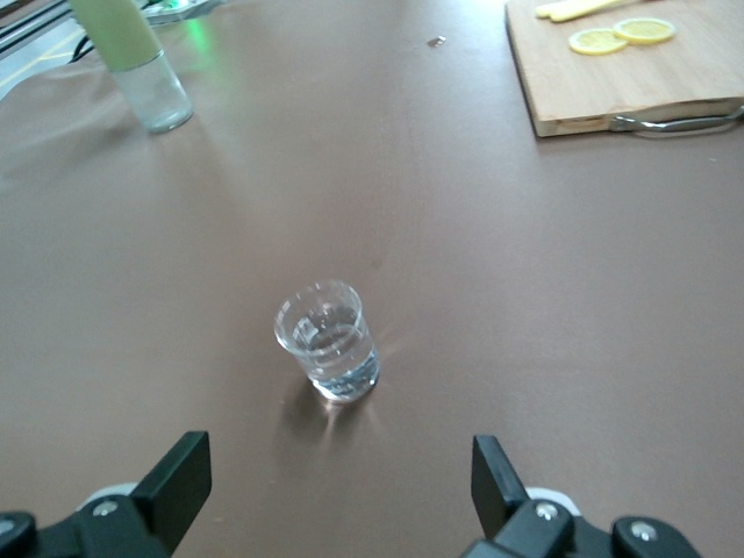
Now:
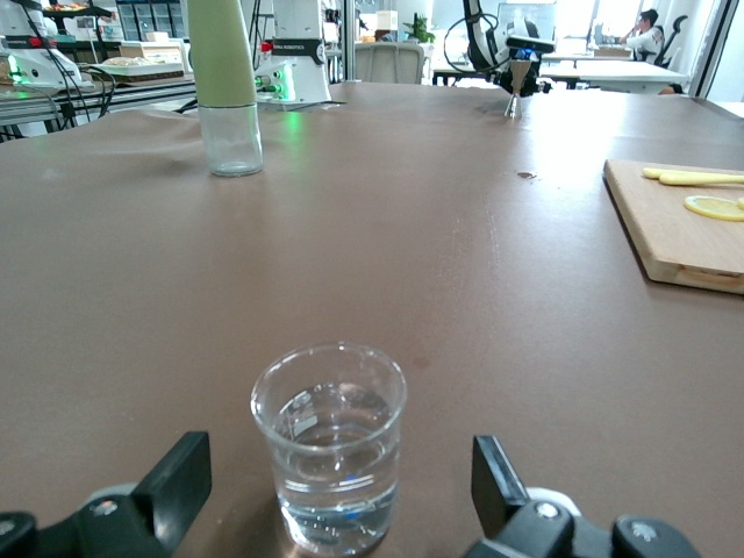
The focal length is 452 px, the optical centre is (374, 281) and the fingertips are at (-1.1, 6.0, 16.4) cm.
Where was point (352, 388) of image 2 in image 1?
[330, 306]
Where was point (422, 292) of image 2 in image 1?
[365, 203]
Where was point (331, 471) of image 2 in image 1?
[336, 356]
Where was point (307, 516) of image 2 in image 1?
[331, 384]
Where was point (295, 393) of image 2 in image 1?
[298, 320]
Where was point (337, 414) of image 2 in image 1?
[328, 323]
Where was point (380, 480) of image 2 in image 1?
[365, 351]
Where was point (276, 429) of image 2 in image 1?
[295, 346]
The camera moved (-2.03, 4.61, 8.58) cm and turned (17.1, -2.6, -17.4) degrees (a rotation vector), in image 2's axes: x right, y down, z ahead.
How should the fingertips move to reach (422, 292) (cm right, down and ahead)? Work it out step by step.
Same point in image 1: (365, 203)
Lens distortion: small
Without the rotation = (365, 203) rotated by (-17.1, 2.6, 17.4) degrees = (389, 341)
Disparity in y = 341 - 292 = 49 px
Pixels from centre = 341 - 281 = 60 px
Depth = (focal length * move down - pixels from centre * move ahead) / disparity = (452 * 4.61 - 60 * 8.58) / 49 = (2083.72 - 514.8) / 49 = 1568.92 / 49 = 32.0 cm
Right of the camera = (x - centre x) * depth / focal length = (422 - 374) * 32.0 / 452 = 3.4 cm
Down from the camera = (y - centre y) * depth / focal length = (292 - 281) * 32.0 / 452 = 0.8 cm
Offset = (right, down, depth) - fingertips = (3.4, 0.8, 32.0) - (-1.1, 6.0, 16.4) = (4.5, -5.2, 15.6) cm
Between the fingers? no
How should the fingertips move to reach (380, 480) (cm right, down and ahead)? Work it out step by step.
Same point in image 1: (365, 351)
Lens distortion: small
Without the rotation = (365, 351) rotated by (-17.1, 2.6, 17.4) degrees = (341, 495)
Disparity in x = 341 - 380 = -39 px
Pixels from centre = 341 - 374 = -33 px
Depth = (focal length * move right - pixels from centre * move ahead) / disparity = (452 * (-2.03) - (-33) * 8.58) / (-39) = (-917.56 - (-283.14)) / (-39) = -634.42 / (-39) = 16.3 cm
Right of the camera = (x - centre x) * depth / focal length = (380 - 374) * 16.3 / 452 = 0.2 cm
Down from the camera = (y - centre y) * depth / focal length = (480 - 281) * 16.3 / 452 = 7.2 cm
Offset = (right, down, depth) - fingertips = (0.2, 7.2, 16.3) - (-1.1, 6.0, 16.4) = (1.3, 1.2, -0.1) cm
Between the fingers? maybe
